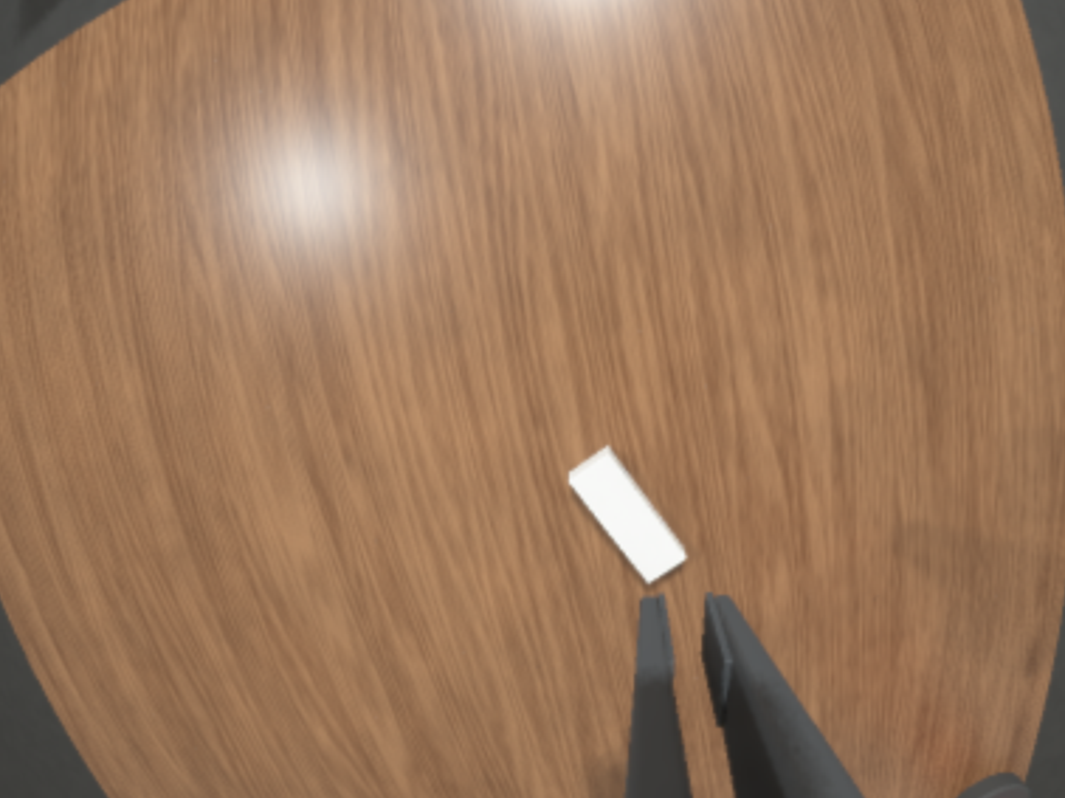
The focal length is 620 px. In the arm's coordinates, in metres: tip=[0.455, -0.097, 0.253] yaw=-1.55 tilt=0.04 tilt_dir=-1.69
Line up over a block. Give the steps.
Block: pixel (626, 514)
Spot straight below the gripper: (625, 404)
Gap right in the picture ≈ 0.001 m
Gap up in the picture ≈ -0.054 m
Picture right, in the arm's axes = (cos(yaw), sin(yaw)) = (cos(-1.55), sin(-1.55)) = (0.021, -1.000)
Picture up, in the arm's axes = (-sin(yaw), cos(yaw)) = (1.000, 0.021)
Move = gap right * picture right + gap up * picture up = 0.001 * (0.021, -1.000) + (-0.054) * (1.000, 0.021) = (-0.054, -0.002) m
Goal = tip + move = (0.455, -0.097) + (-0.054, -0.002) = (0.401, -0.099) m
Distance to move = sqrt((-0.054)^2 + (-0.002)^2) = 0.054 m
Lined up before the move (within 0.02 m)? 0.054 >= 0.02, so no
